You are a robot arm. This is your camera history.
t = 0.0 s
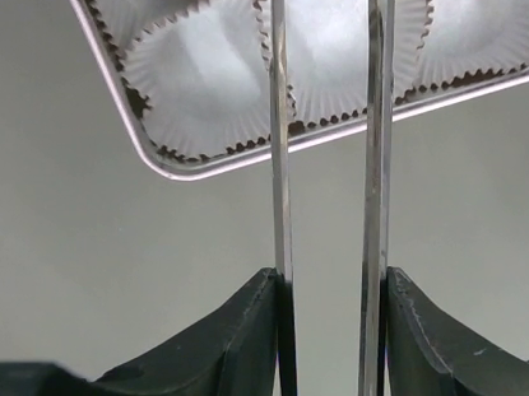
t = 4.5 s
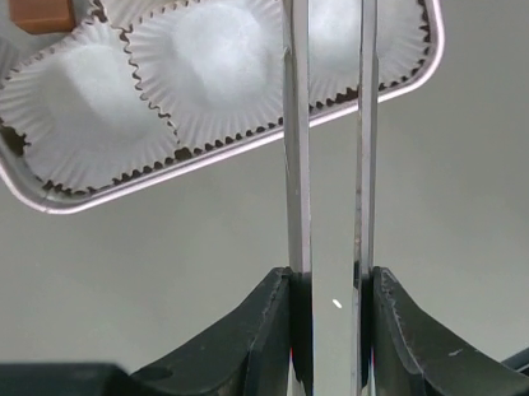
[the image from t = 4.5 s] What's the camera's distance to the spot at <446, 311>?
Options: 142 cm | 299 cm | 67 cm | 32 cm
32 cm
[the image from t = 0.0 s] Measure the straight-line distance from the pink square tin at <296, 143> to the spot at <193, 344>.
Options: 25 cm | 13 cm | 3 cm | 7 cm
13 cm
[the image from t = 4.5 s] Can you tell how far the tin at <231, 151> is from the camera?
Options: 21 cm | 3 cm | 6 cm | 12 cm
21 cm
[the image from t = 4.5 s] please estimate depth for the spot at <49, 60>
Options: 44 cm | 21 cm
21 cm
